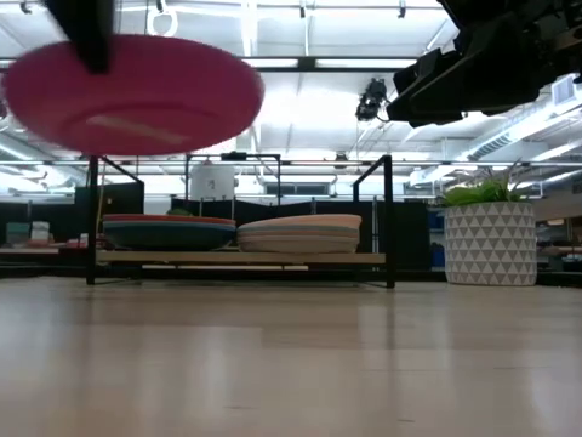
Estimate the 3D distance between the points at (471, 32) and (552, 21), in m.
0.054
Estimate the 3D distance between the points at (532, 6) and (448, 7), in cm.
6.0
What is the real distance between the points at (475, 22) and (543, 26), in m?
0.046
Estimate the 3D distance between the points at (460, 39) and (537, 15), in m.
0.055
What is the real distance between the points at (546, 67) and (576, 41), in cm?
2.3
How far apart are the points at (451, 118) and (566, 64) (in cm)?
8.8
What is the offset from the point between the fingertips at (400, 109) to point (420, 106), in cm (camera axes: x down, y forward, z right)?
0.2, -1.5, 0.8
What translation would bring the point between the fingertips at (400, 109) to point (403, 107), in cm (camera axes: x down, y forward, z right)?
-0.6, 1.5, 0.7
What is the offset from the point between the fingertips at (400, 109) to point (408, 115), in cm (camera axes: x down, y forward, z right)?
0.0, 1.6, 1.1
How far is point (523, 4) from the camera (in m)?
0.273
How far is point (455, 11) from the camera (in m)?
0.313
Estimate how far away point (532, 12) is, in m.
0.275
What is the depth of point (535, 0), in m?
0.276
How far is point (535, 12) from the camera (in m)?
0.276
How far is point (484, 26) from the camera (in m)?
0.268
